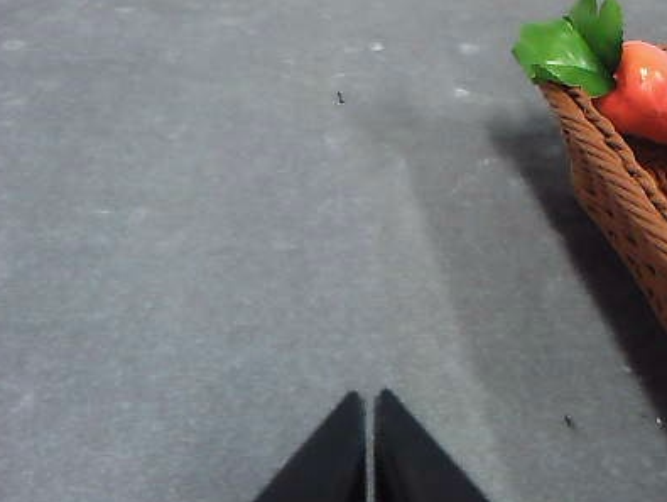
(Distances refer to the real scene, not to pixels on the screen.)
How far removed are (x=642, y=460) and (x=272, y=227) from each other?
7.48 inches

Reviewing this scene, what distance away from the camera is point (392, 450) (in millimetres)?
100

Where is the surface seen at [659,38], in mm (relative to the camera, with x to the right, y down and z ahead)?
(250, -163, 575)

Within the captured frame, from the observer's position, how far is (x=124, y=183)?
39.4cm

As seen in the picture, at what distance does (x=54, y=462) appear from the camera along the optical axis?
0.260 metres

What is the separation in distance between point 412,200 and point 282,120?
0.109 m

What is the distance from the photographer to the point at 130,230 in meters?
0.362

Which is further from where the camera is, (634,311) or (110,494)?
(634,311)

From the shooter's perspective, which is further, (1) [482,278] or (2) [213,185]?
(2) [213,185]

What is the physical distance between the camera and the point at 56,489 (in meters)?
0.251

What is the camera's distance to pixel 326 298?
0.327m

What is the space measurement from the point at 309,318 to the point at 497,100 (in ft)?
0.776

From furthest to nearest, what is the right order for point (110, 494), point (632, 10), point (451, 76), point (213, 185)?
1. point (632, 10)
2. point (451, 76)
3. point (213, 185)
4. point (110, 494)

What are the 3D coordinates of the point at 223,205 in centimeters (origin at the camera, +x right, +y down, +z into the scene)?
(-5.4, -2.3, 38.1)

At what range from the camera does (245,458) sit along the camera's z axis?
26.1cm

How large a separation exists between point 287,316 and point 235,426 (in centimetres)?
5.9

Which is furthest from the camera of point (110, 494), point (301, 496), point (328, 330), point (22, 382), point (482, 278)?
point (482, 278)

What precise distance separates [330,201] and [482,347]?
11.9cm

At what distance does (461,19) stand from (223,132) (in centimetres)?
25.3

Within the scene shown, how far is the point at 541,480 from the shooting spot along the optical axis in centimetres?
25.6

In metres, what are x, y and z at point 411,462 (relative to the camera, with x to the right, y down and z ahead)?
(0.010, 0.026, 0.096)

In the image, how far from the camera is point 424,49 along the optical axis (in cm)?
54.5

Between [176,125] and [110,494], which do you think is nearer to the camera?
[110,494]
